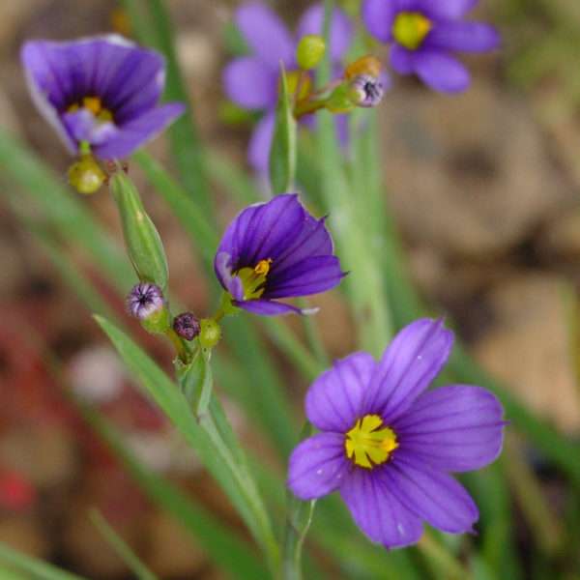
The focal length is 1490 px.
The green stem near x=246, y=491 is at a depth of 15.0 centimetres.
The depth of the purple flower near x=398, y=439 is 14.3 centimetres.
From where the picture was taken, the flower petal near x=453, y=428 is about 13.8 centimetres away.
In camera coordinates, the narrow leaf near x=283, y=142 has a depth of 15.5 centimetres.
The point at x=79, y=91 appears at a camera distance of 15.6 centimetres.
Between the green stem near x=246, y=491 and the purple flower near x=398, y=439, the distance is 1.8 centimetres.
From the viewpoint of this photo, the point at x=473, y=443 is 13.7 centimetres away.
